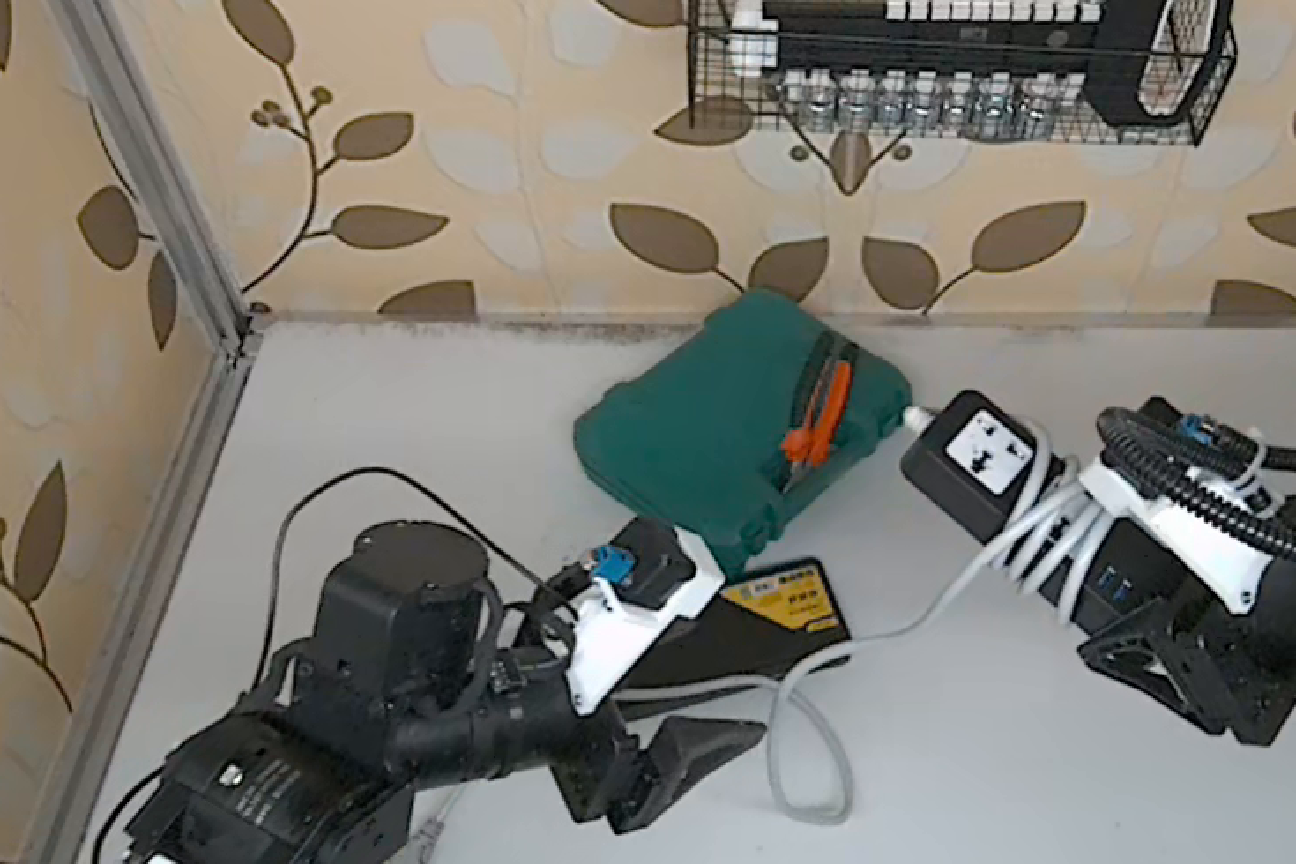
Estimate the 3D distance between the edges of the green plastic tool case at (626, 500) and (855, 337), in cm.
23.1
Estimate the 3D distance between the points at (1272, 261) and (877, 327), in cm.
36.8
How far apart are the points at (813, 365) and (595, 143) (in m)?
0.272
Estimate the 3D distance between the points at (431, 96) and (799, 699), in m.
0.576
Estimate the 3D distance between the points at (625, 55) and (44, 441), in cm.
53.8
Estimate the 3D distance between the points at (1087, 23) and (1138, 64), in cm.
5.1
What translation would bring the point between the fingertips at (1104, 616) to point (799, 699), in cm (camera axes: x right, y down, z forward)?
-14.6, 10.1, 31.3
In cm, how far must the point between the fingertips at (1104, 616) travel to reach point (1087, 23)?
41.0
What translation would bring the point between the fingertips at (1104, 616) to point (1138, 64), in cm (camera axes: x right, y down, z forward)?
7.8, -34.2, 21.3
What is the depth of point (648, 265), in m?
1.223
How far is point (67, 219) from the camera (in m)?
1.030
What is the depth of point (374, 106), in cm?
109.7
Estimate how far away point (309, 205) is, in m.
1.174
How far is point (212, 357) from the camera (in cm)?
127.4
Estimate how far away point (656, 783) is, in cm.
60.4
